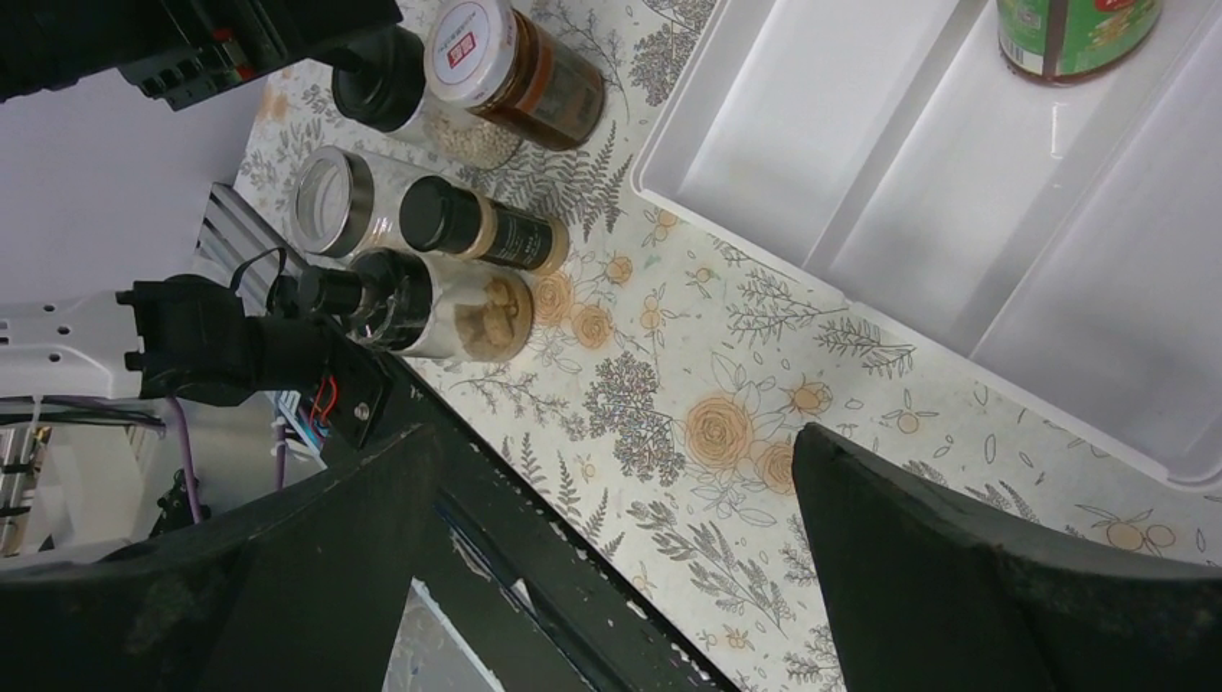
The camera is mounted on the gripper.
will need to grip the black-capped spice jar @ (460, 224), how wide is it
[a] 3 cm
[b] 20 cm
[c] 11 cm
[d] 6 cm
a
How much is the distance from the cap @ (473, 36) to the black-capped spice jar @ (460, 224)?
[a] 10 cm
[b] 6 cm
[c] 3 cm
a
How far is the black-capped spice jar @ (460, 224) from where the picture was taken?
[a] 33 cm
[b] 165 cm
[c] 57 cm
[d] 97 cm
a
